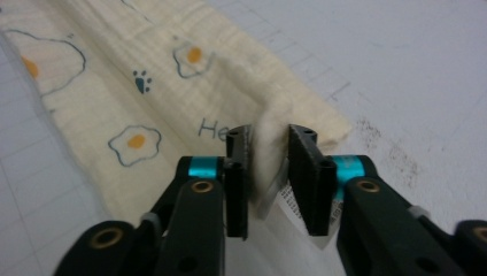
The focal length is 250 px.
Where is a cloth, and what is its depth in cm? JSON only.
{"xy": [153, 75], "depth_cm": 14.6}
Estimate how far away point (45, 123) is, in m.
0.147
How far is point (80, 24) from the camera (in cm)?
18.8
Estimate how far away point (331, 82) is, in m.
0.191
